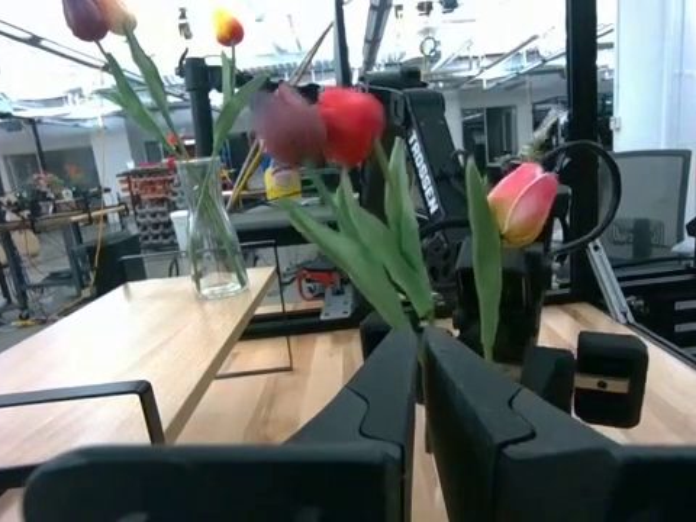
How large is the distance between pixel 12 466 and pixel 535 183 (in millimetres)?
321

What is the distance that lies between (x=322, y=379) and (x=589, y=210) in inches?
19.95

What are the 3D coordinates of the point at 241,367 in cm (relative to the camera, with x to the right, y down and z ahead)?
(-14.9, 15.0, 66.7)

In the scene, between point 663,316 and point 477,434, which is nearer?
point 477,434

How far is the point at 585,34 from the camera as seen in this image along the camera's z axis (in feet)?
2.21

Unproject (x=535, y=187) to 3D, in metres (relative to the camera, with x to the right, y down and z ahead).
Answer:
(0.115, -0.045, 0.281)

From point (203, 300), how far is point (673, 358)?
56.2 cm

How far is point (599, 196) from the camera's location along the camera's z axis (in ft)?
2.46

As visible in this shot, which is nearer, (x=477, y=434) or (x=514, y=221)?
(x=477, y=434)

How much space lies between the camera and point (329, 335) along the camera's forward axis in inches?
29.07

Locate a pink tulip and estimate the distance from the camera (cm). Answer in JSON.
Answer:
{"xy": [524, 203], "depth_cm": 28.0}

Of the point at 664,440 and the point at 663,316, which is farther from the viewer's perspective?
the point at 663,316

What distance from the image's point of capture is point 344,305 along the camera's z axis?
79.3 centimetres

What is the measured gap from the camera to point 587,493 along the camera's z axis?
37mm

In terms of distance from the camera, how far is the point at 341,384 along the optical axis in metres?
0.59

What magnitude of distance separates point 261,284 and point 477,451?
492 mm

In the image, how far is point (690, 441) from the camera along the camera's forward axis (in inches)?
16.07

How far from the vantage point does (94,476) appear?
0.04m
